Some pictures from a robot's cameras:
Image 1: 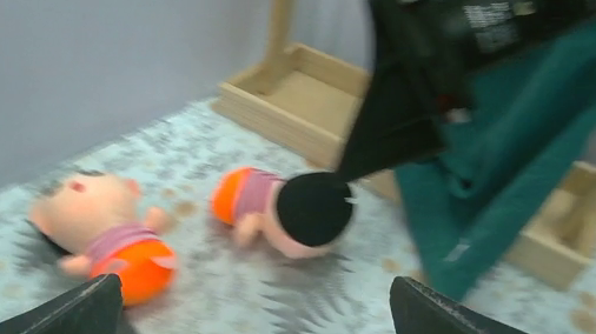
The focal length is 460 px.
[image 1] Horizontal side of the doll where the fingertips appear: right
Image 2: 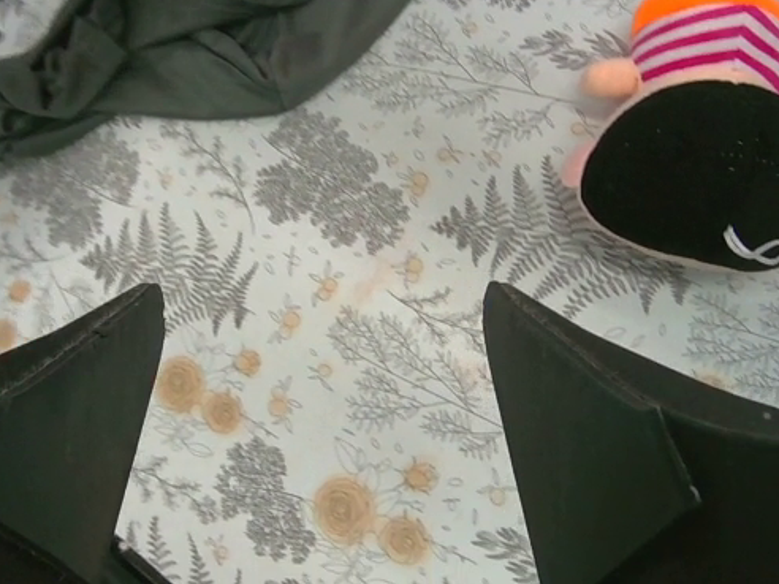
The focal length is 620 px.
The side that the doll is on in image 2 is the right.
